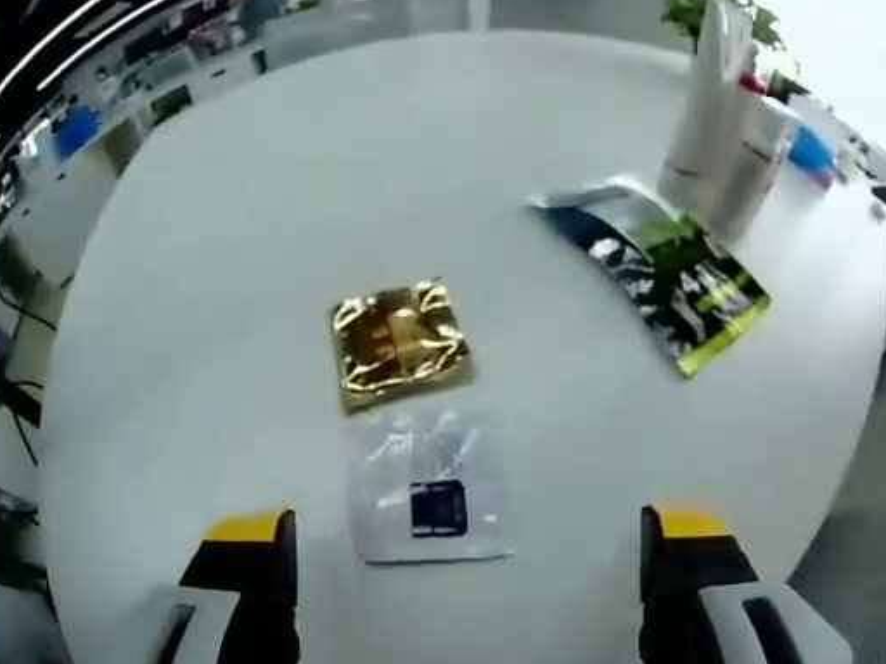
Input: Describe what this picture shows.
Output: A gripper with yellow-tipped black fingers is above a white table holding a shiny gold packet, a clear plastic packet with a dark square on it, and a green, black and blue packet, with an office-like room in the background.
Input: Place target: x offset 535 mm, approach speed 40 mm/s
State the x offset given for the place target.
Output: 535 mm
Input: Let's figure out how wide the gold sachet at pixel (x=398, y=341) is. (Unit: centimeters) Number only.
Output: 6.2
